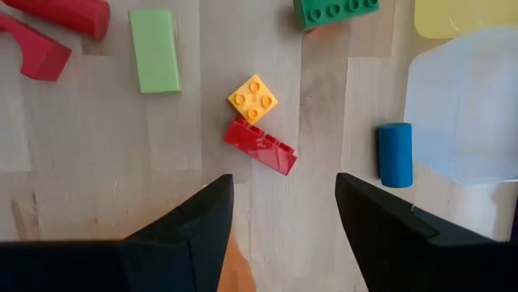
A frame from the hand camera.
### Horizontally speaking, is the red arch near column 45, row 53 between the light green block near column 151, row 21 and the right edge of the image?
no

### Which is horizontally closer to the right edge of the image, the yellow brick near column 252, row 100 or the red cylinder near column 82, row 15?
the yellow brick

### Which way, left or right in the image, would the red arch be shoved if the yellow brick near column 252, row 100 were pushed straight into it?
left

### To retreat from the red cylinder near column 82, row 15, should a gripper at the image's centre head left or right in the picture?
right

